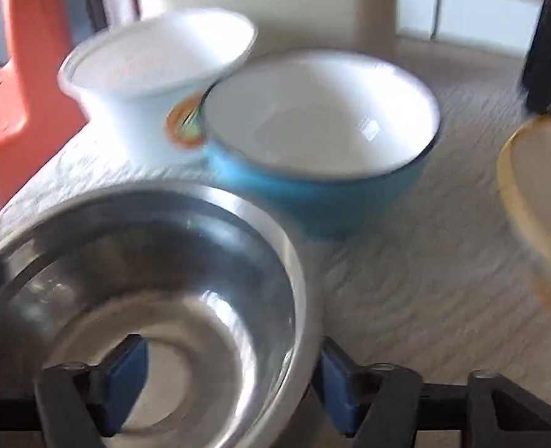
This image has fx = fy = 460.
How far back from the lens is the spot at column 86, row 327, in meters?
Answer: 0.179 m
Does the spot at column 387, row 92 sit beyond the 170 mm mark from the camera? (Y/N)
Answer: Y
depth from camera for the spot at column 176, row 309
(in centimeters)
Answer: 18.0 cm
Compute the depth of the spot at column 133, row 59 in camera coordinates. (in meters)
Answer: 0.361 m
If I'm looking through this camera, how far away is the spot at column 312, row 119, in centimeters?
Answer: 31.0 cm
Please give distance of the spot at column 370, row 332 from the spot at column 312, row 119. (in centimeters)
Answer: 14.9 cm
